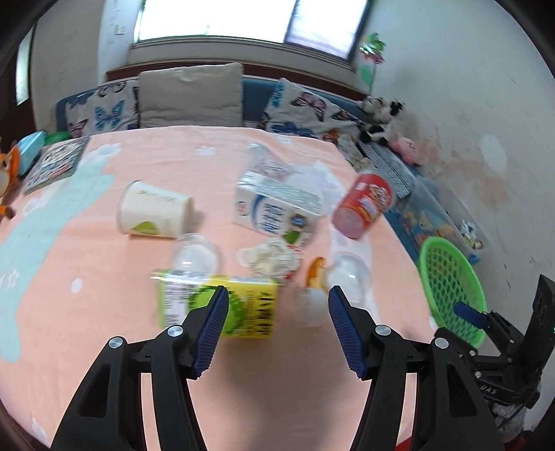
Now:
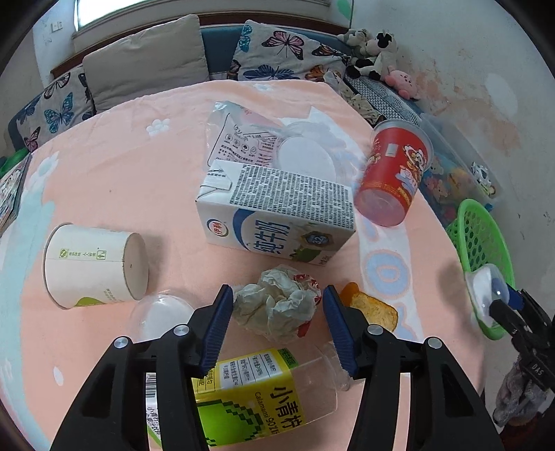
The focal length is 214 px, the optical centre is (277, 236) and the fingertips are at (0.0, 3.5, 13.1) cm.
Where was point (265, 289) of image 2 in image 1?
[268, 247]
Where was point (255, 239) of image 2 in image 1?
[262, 220]
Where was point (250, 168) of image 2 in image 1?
[268, 179]
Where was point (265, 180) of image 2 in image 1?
[275, 185]
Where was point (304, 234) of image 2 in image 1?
[291, 216]
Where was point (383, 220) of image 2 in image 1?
[350, 232]
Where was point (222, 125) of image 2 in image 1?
[253, 158]
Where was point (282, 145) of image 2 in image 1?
[289, 178]
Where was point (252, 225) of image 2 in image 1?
[263, 207]
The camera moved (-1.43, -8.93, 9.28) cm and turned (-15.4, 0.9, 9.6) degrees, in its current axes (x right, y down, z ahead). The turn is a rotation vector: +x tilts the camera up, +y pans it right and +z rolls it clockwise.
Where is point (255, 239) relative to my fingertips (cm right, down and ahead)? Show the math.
Same point in image 1: (262, 220)
Lens distortion: small
Without the rotation = (262, 220) rotated by (15.4, -0.9, -9.6) degrees = (250, 163)
Shift in y = 163 − 239 = -76 px
Pixels from centre = 163 − 236 = -73 px
Depth = (focal length × move down − pixels from centre × move ahead) ÷ shift = (214 × (-8.93) − (-73) × 9.28) ÷ (-76) = (-1911.02 − (-677.44)) ÷ (-76) = -1233.58 ÷ (-76) = 16.2 cm
Right of the camera = (x − centre x) × depth ÷ focal length = (255 − 277) × 16.2 ÷ 214 = -1.7 cm
Down from the camera = (y − centre y) × depth ÷ focal length = (239 − 236) × 16.2 ÷ 214 = 0.2 cm
From the fingertips = (right, down, depth) − fingertips = (-1.7, 0.2, 16.2) − (0.0, 3.5, 13.1) = (-1.7, -3.3, 3.1) cm
Between the fingers? no
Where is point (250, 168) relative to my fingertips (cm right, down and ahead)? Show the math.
Same point in image 1: (268, 179)
Lens distortion: small
Without the rotation = (268, 179) rotated by (15.4, -0.9, -9.6) degrees = (248, 114)
Shift in y = 114 − 168 = -54 px
Pixels from centre = 114 − 236 = -122 px
Depth = (focal length × move down − pixels from centre × move ahead) ÷ shift = (214 × (-8.93) − (-122) × 9.28) ÷ (-54) = (-1911.02 − (-1132.16)) ÷ (-54) = -778.86 ÷ (-54) = 14.4 cm
Right of the camera = (x − centre x) × depth ÷ focal length = (250 − 277) × 14.4 ÷ 214 = -1.8 cm
Down from the camera = (y − centre y) × depth ÷ focal length = (168 − 236) × 14.4 ÷ 214 = -4.6 cm
From the fingertips = (right, down, depth) − fingertips = (-1.8, -4.6, 14.4) − (0.0, 3.5, 13.1) = (-1.8, -8.1, 1.3) cm
Between the fingers? no
